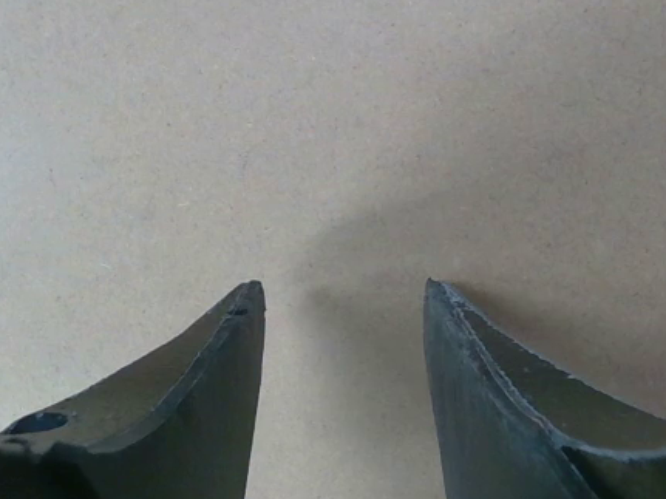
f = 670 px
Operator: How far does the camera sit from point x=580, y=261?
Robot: 141 millimetres.
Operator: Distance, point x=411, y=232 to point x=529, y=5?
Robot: 55 millimetres.
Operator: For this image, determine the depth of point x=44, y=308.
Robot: 202 millimetres.
